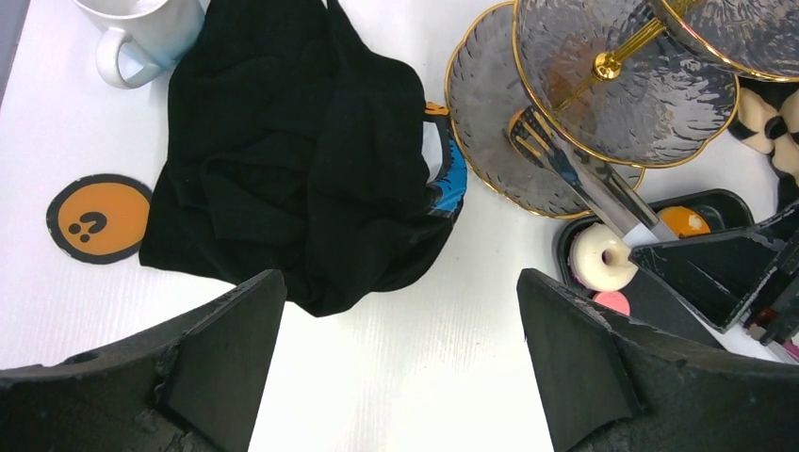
1. Let me check the distance from the orange smiley coaster at column 98, row 211 to the white mug at column 151, row 25. No need to be exact. Tell me briefly.
Approximately 17 cm.
2. Could you tell me whether the orange smiley coaster at column 98, row 211 would fit into a gap 17 cm wide?
Yes
3. What is the depth value of the white mug? No need to be exact. Tell me briefly.
32 cm.
